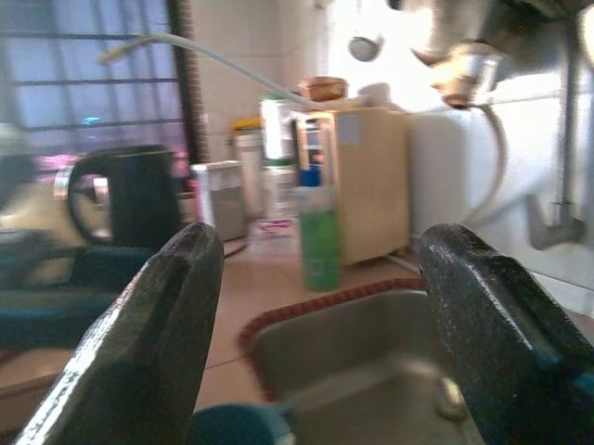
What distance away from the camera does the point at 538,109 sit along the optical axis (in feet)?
1.559

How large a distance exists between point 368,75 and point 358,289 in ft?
1.535

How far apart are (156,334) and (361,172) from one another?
1.988 feet

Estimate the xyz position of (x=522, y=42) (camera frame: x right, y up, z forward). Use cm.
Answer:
(28.3, 22.3, 47.1)

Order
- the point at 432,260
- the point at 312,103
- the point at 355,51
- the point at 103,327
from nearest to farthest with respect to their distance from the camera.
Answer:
the point at 103,327
the point at 432,260
the point at 312,103
the point at 355,51

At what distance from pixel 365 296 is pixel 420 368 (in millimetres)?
143

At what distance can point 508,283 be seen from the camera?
2.69 inches

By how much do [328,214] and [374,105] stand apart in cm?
33.3

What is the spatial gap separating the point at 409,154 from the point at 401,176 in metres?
0.052

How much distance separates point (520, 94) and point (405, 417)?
1.566 ft

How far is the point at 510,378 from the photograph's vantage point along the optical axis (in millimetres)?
64

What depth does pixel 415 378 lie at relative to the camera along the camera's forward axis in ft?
1.927

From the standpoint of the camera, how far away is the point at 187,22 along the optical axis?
1079 millimetres

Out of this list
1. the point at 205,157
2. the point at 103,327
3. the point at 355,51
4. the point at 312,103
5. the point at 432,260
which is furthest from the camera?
the point at 205,157

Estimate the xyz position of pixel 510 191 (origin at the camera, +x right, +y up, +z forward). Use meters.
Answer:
(0.298, 0.038, 0.525)

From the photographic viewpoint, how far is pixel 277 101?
86.6cm

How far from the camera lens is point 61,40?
108.7 cm

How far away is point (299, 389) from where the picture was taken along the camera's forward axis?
55.9 cm

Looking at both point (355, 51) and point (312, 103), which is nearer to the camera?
point (312, 103)

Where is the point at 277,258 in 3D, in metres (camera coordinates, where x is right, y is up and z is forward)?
(-0.046, -0.085, 0.792)

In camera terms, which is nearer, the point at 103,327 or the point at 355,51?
the point at 103,327

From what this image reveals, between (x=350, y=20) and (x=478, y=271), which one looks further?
(x=350, y=20)

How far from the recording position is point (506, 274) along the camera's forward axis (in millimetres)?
70
